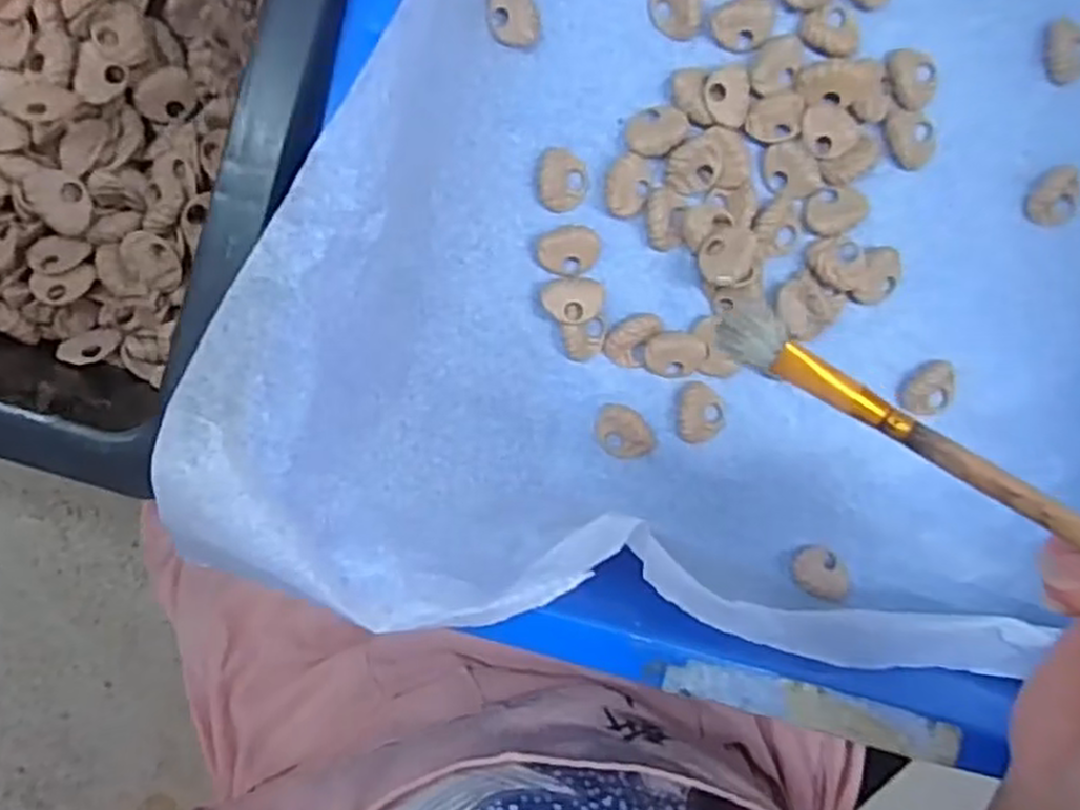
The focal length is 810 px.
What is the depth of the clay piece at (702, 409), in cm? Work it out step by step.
Endpoints: (699, 382), (699, 444)
Real size: about 2.4 cm
Size in pixels = 444 - 382 = 62 px
Depth = focal length * real size / size in pixels = 810 * 2.4 / 62 = 31.4 cm
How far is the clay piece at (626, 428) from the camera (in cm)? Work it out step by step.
Endpoints: (594, 431), (653, 431)
Real size: about 2.3 cm
Size in pixels = 653 - 594 = 59 px
Depth = focal length * real size / size in pixels = 810 * 2.3 / 59 = 31.6 cm
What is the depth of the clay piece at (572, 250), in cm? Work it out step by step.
Endpoints: (535, 250), (600, 250)
Real size: about 2.5 cm
Size in pixels = 600 - 535 = 65 px
Depth = focal length * real size / size in pixels = 810 * 2.5 / 65 = 31.2 cm
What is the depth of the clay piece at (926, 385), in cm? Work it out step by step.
Endpoints: (896, 390), (956, 390)
Real size: about 2.3 cm
Size in pixels = 956 - 896 = 60 px
Depth = focal length * real size / size in pixels = 810 * 2.3 / 60 = 31.0 cm
